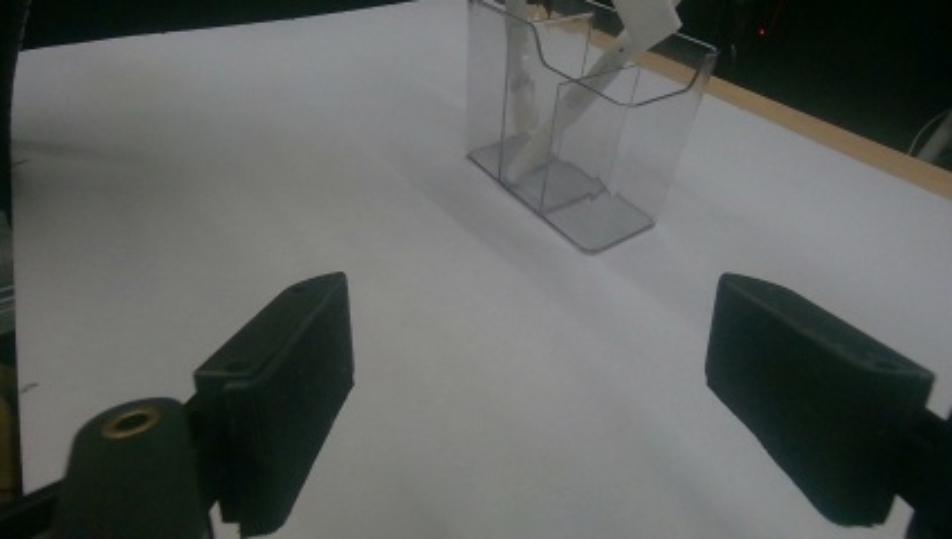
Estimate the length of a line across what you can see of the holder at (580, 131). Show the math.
Actual size ≈ 12.9 cm
Edges: (468, 82), (677, 159)
Apparent size = √((677 - 468)² + (159 - 82)²) = 223 px
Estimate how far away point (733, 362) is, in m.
0.08
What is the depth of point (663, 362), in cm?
21.7
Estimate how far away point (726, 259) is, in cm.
27.3
